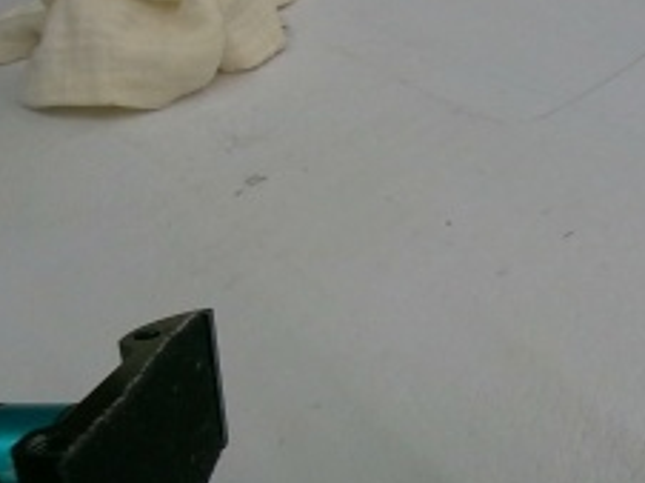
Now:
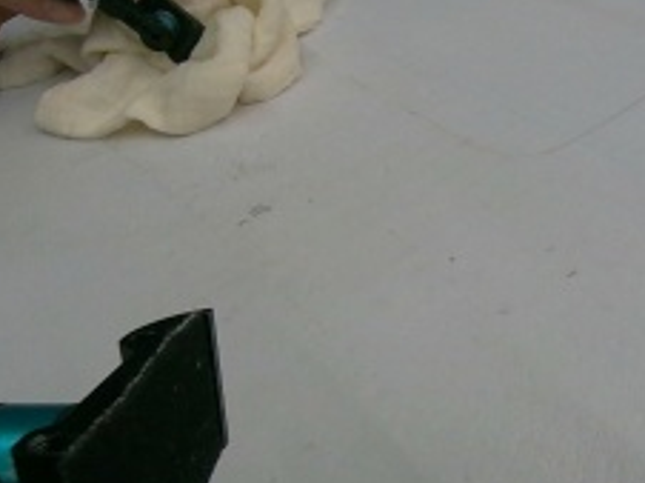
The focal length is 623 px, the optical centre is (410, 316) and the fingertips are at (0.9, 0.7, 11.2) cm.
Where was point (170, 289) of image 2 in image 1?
[168, 260]
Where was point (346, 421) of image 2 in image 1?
[348, 383]
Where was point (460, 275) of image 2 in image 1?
[458, 238]
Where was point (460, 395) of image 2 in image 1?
[461, 355]
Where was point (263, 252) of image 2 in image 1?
[261, 221]
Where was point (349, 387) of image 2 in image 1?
[350, 350]
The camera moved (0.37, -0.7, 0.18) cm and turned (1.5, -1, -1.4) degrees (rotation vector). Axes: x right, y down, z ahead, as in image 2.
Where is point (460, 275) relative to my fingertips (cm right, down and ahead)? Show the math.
Same point in image 1: (458, 238)
Lens distortion: small
Without the rotation = (458, 238) rotated by (-1.5, 1, 1.4) degrees = (470, 256)
Shift in y = 256 - 275 = -19 px
Pixels from centre = 256 - 316 = -60 px
Depth = (focal length * move down - pixels from centre * move ahead) / shift = (623 * (-0.7) - (-60) * 0.18) / (-19) = (-436.1 - (-10.8)) / (-19) = -425.3 / (-19) = 22.4 cm
Right of the camera = (x - centre x) * depth / focal length = (460 - 410) * 22.4 / 623 = 1.8 cm
Down from the camera = (y - centre y) * depth / focal length = (275 - 316) * 22.4 / 623 = -1.5 cm
Offset = (right, down, depth) - fingertips = (1.8, -1.5, 22.4) - (0.9, 0.7, 11.2) = (0.9, -2.2, 11.2) cm
Would closing now pinch that exact spot? no
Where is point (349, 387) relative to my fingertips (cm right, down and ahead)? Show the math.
Same point in image 1: (350, 350)
Lens distortion: small
Without the rotation = (350, 350) rotated by (-1.5, 1, 1.4) degrees = (360, 365)
Shift in y = 365 - 387 = -22 px
Pixels from centre = 365 - 316 = 49 px
Depth = (focal length * move down - pixels from centre * move ahead) / shift = (623 * (-0.7) - 49 * 0.18) / (-22) = (-436.1 - 8.82) / (-22) = -444.92 / (-22) = 20.2 cm
Right of the camera = (x - centre x) * depth / focal length = (349 - 410) * 20.2 / 623 = -2.0 cm
Down from the camera = (y - centre y) * depth / focal length = (387 - 316) * 20.2 / 623 = 2.3 cm
Offset = (right, down, depth) - fingertips = (-2.0, 2.3, 20.2) - (0.9, 0.7, 11.2) = (-2.9, 1.6, 9.0) cm
Would closing now pinch that exact spot? no
